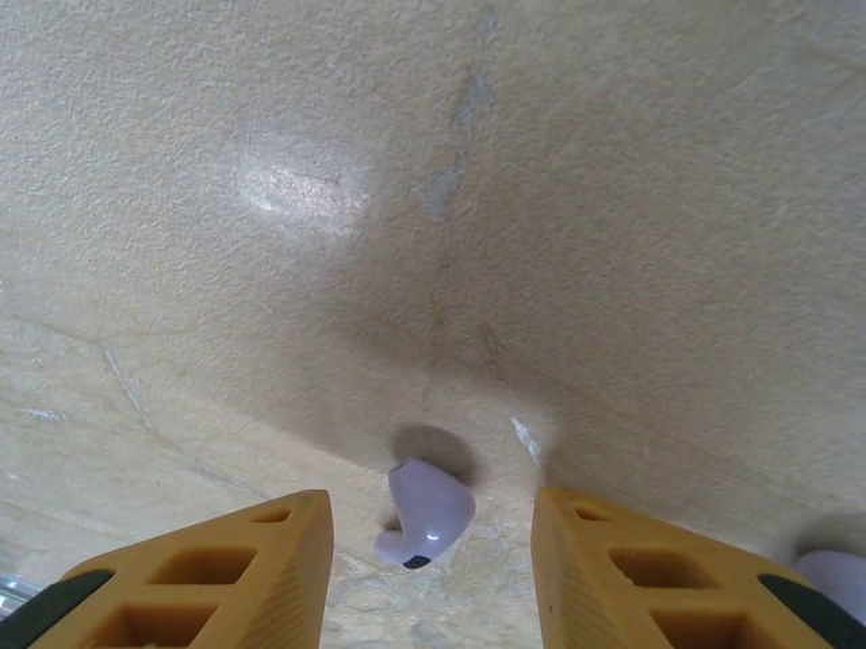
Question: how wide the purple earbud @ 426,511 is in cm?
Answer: ~1.3 cm

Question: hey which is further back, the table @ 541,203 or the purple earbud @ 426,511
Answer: The purple earbud

